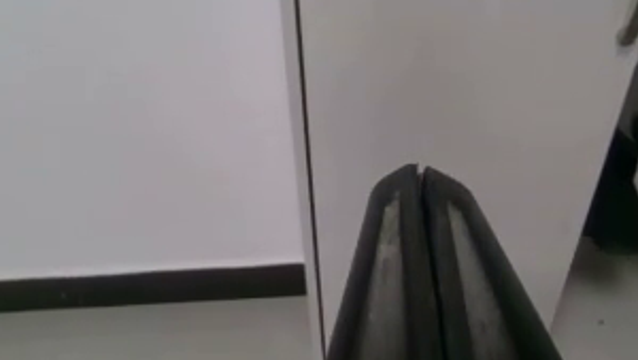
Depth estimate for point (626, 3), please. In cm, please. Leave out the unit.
45.0

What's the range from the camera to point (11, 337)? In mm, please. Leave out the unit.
1024

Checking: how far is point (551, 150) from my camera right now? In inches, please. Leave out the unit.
21.0

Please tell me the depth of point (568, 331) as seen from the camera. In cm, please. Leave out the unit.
82.9

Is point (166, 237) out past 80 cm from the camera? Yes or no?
yes

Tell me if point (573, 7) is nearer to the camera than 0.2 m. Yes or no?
no

